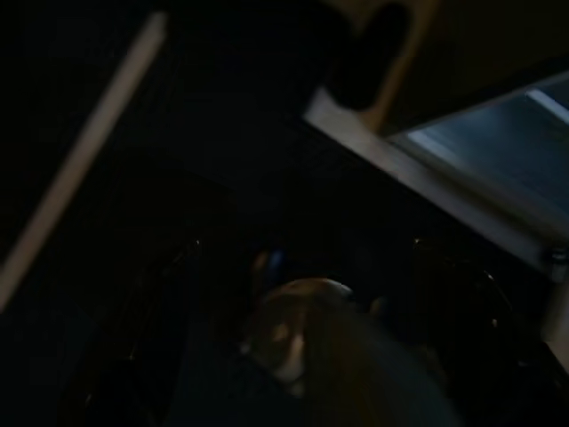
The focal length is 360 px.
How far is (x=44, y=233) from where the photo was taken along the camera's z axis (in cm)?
51.6

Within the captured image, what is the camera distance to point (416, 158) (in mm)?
636

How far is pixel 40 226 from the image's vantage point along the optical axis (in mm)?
515

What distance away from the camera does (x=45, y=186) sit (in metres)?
0.519

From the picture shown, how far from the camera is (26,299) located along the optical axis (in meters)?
0.505

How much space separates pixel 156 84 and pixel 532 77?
491 millimetres

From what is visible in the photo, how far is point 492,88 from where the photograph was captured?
0.360 m

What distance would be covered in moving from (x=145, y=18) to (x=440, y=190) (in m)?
0.568

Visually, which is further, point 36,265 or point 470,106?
point 36,265

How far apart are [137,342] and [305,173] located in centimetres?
53.6

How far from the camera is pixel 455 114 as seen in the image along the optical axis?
415mm

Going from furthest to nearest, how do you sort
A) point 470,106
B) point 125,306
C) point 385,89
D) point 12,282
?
point 385,89, point 12,282, point 470,106, point 125,306

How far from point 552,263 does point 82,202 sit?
850 millimetres

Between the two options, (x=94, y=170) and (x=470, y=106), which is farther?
(x=94, y=170)

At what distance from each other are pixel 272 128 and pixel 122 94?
234 millimetres

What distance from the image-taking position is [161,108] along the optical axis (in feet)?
1.832

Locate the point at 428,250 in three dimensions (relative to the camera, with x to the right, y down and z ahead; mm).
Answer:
(40, 11, 101)

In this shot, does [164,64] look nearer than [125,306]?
No

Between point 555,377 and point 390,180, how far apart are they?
1.918 feet

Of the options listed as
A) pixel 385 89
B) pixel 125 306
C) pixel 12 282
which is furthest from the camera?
pixel 385 89

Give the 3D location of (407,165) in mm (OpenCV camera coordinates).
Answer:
(210, -81, 637)

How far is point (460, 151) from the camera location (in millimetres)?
583

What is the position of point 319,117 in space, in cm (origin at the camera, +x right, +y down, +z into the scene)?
(5.3, -15.5, 60.4)
